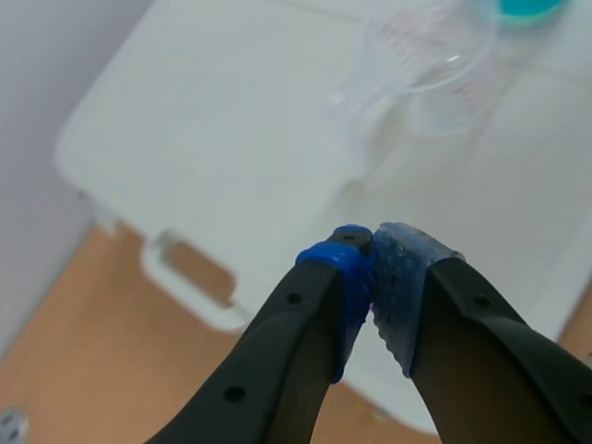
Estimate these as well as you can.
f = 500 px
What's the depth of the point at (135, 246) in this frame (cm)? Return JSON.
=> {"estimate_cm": 79.2}
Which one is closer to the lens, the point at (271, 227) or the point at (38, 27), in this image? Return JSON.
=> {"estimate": "point at (271, 227)"}
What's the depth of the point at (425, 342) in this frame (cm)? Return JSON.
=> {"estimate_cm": 10.4}
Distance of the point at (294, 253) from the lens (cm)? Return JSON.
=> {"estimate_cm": 40.7}
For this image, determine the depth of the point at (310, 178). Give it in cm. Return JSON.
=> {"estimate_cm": 43.0}
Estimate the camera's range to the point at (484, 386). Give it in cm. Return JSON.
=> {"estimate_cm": 8.1}
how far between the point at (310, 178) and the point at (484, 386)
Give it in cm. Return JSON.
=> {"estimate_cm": 35.5}
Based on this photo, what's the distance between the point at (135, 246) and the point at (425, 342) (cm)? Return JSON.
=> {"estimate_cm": 74.1}
